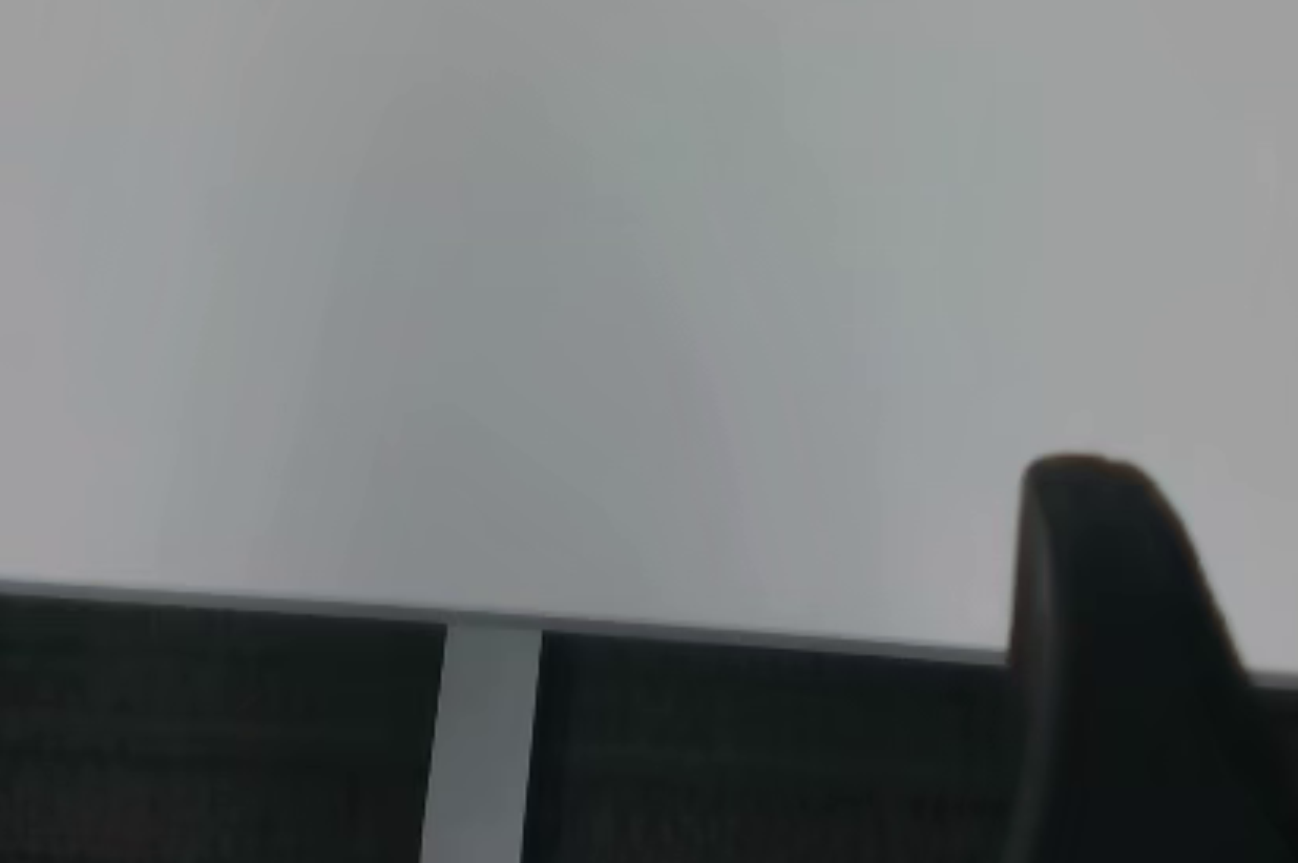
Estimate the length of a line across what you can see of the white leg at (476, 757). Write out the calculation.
True size: about 6.0 cm
Endpoints: (433, 753), (527, 763)
Size in the image = sqrt((527 - 433)^2 + (763 - 753)^2) = 95 px
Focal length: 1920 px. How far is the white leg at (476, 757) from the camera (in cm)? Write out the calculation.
Depth = focal length * true size / size in the image = 1920 * 6.0 / 95 = 121.3 cm
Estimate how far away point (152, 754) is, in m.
1.254
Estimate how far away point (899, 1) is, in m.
0.546
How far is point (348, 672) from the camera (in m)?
1.274
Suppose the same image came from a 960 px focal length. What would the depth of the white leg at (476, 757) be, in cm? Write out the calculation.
Depth = focal length * true size / size in the image = 960 * 6.0 / 95 = 60.6 cm
